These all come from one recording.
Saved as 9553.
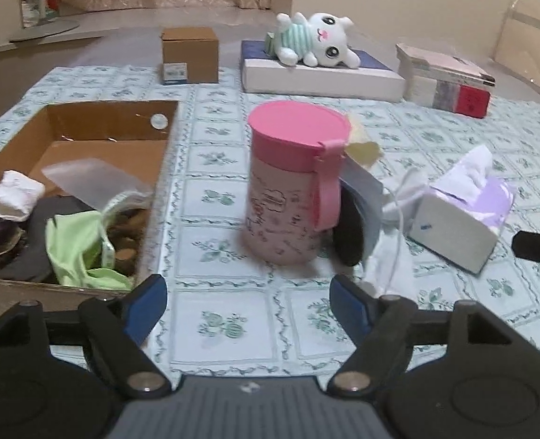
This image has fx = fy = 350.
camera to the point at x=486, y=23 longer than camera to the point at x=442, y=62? Yes
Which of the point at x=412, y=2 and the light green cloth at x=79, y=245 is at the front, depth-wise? The light green cloth at x=79, y=245
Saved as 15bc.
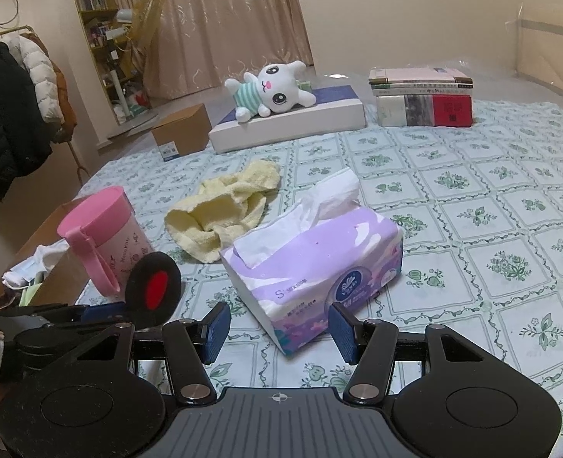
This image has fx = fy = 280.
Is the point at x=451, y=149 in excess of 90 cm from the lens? No
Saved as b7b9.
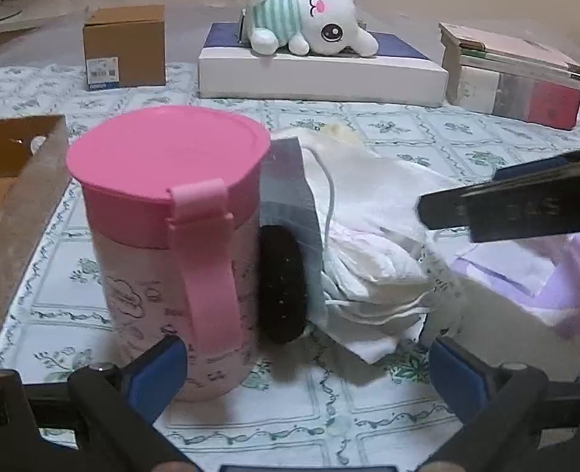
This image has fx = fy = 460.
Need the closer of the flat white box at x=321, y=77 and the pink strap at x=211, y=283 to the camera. The pink strap
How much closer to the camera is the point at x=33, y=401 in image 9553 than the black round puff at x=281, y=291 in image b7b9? 18 cm
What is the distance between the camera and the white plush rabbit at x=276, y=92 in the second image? Approx. 58 cm
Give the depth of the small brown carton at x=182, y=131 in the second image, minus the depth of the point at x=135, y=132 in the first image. 21 cm
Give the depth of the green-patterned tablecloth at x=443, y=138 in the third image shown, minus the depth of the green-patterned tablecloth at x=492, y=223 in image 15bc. 26 cm
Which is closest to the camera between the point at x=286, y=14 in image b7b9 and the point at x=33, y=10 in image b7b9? The point at x=286, y=14 in image b7b9
